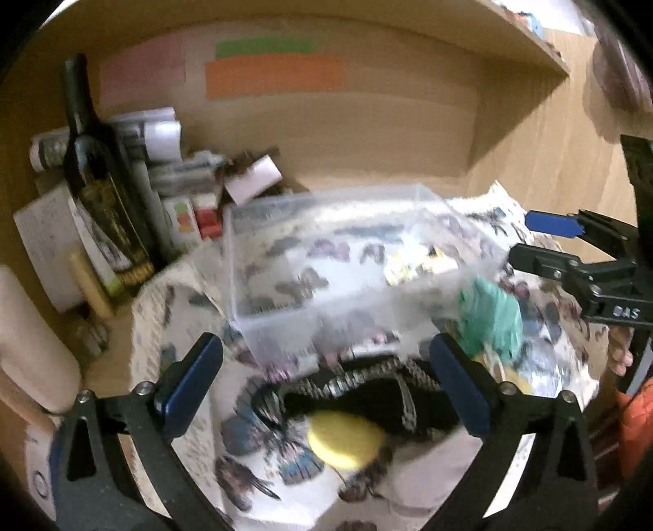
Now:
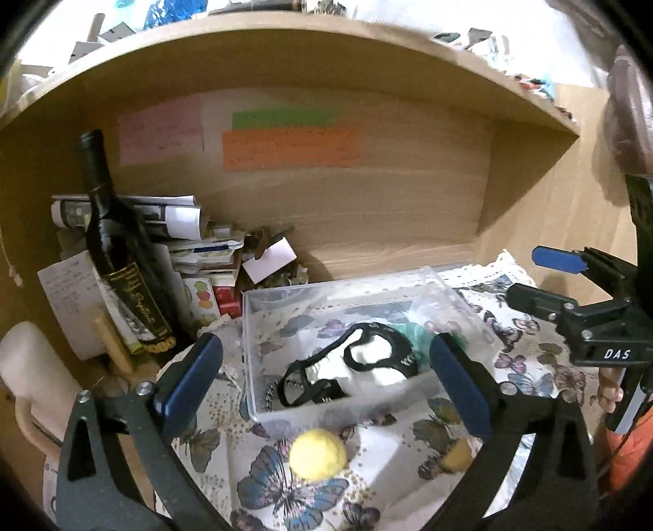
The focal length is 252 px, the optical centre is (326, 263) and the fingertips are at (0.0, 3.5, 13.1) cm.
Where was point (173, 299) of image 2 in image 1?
[153, 230]
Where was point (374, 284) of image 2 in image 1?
[364, 207]
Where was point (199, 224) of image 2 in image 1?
[180, 145]
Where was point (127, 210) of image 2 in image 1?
[107, 128]
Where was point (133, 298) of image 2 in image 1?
[107, 216]
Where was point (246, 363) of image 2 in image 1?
[229, 285]
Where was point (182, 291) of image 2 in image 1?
[161, 215]
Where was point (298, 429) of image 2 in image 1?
[289, 355]
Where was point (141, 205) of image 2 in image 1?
[121, 126]
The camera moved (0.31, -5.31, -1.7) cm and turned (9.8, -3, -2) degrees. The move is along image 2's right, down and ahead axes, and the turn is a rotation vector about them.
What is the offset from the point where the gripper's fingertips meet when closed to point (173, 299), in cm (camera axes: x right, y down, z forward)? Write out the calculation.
Same point in image 1: (153, 230)
Lens distortion: too large to triangulate
Estimated depth ≈ 25.4 cm
Right of the camera ≈ -18.0 cm
Down from the camera ≈ 4.2 cm
Offset = (right, down, depth) − fingertips = (-18.0, 4.2, 25.4) − (0.0, 3.5, 13.1) = (-18.0, 0.7, 12.3) cm
If I closed now, would that point be between the fingertips? no
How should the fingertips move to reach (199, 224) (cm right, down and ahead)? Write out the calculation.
Same point in image 1: (180, 145)
Lens distortion: too large to triangulate
Estimated depth ≈ 24.9 cm
Right of the camera ≈ -13.9 cm
Down from the camera ≈ -4.3 cm
Offset = (right, down, depth) − fingertips = (-13.9, -4.3, 24.9) − (0.0, 3.5, 13.1) = (-13.9, -7.8, 11.8) cm
If I closed now, would that point be between the fingertips? no
